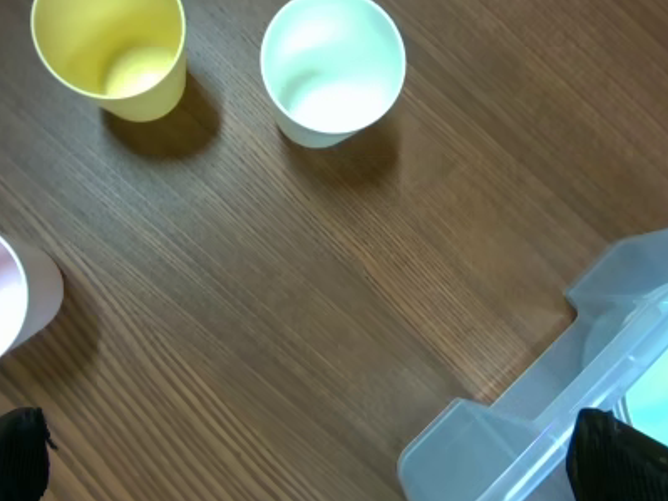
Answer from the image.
**Question:** Which direction in the picture, left or right, would the yellow cup at pixel (107,14) travel if it were pushed directly toward the gripper?
**Answer:** Right

**Question:** Ignoring the half of the frame that the yellow cup at pixel (107,14) is in, which half remains to look at, left or right?
**Answer:** Right

**Question:** To push the container at pixel (496,483) aside, should the gripper travel along the right or left part of the frame?
**Answer:** Right

